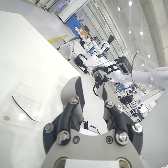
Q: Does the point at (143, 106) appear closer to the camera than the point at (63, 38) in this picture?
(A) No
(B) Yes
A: A
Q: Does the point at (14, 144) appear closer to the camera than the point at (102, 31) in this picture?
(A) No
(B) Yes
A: B
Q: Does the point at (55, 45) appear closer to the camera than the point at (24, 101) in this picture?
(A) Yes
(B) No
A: B
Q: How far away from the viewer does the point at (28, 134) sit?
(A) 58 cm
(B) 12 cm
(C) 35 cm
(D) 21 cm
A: D
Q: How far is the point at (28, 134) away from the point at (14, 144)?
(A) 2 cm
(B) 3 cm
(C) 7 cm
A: B
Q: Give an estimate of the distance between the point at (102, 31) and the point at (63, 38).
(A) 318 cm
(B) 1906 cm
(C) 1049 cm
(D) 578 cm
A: A
